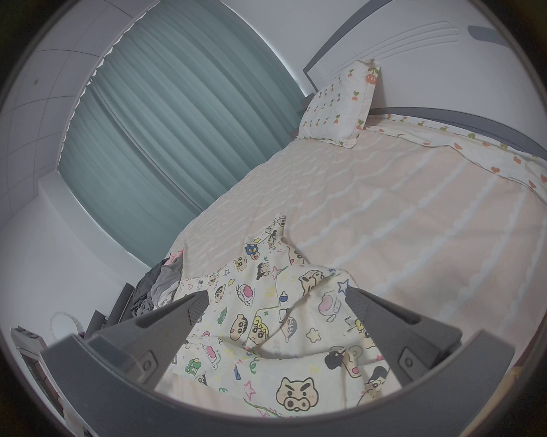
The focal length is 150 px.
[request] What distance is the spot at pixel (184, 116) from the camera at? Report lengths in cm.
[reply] about 114.5 centimeters
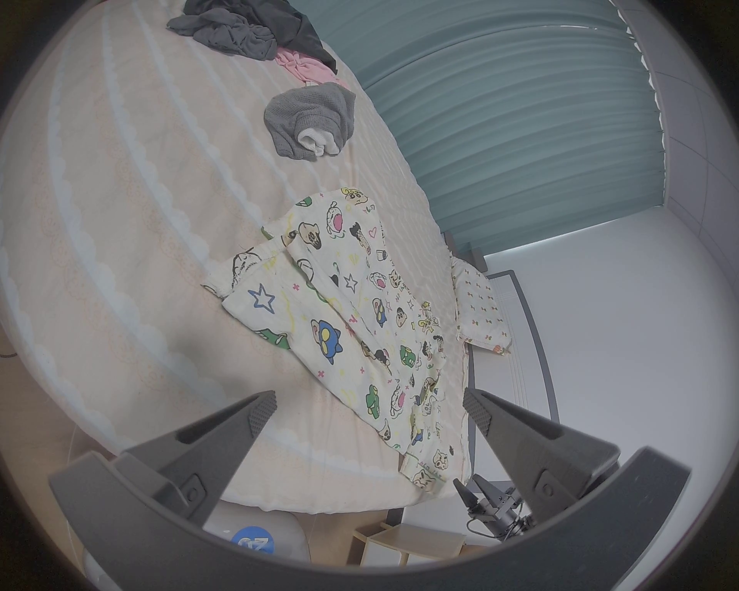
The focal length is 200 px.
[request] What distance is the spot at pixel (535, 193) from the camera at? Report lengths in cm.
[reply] about 118.1 centimeters
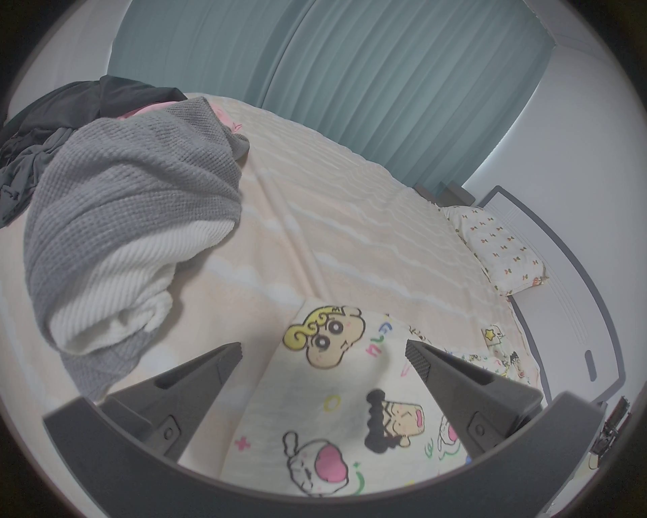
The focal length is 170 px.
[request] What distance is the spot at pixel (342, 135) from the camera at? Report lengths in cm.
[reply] about 104.2 centimeters
